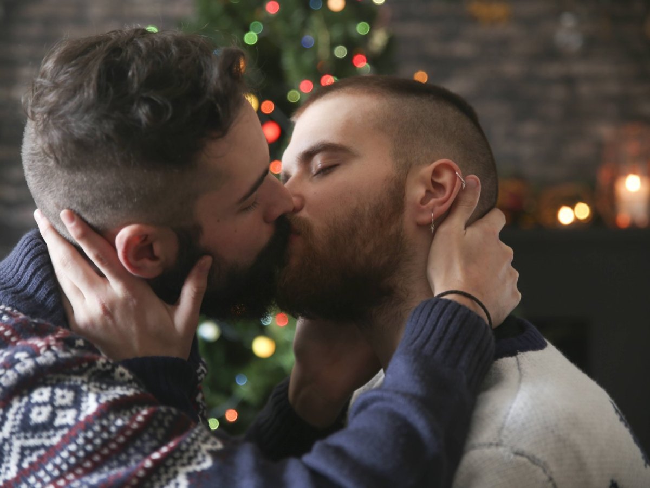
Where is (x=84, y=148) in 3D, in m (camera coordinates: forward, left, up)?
(1.07, 0.36, 0.14)

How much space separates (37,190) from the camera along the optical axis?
1166 mm

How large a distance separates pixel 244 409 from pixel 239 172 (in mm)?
1660

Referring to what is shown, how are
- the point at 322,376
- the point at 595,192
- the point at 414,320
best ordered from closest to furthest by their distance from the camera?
the point at 414,320, the point at 322,376, the point at 595,192

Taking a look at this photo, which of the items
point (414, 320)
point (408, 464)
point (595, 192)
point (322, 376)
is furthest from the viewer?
point (595, 192)

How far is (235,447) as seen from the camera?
0.97 meters

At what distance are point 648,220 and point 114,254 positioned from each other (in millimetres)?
3205

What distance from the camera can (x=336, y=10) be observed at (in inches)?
96.0

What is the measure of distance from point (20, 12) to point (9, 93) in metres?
0.46

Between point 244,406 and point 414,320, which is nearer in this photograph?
point 414,320

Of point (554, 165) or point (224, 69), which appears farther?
point (554, 165)

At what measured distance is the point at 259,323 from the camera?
247cm

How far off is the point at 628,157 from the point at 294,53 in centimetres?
213

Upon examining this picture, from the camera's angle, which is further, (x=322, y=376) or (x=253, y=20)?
(x=253, y=20)

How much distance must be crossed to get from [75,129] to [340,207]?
50 cm

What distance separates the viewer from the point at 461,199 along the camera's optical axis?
4.37ft

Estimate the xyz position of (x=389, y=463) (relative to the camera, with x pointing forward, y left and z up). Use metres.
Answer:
(0.87, -0.08, -0.27)

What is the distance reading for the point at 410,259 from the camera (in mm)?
1332

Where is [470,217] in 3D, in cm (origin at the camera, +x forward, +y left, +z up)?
(138, -28, 5)

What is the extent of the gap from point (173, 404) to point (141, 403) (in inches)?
5.4

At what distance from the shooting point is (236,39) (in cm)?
153

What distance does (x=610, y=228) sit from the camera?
11.6ft

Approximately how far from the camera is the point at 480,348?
1043 millimetres
